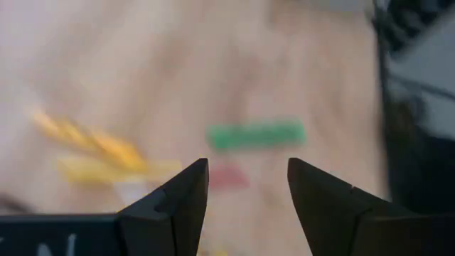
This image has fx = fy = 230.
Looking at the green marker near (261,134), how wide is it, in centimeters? 3.3 cm.
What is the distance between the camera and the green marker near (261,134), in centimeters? 30.5 cm.
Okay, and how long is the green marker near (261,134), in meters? 0.130 m.
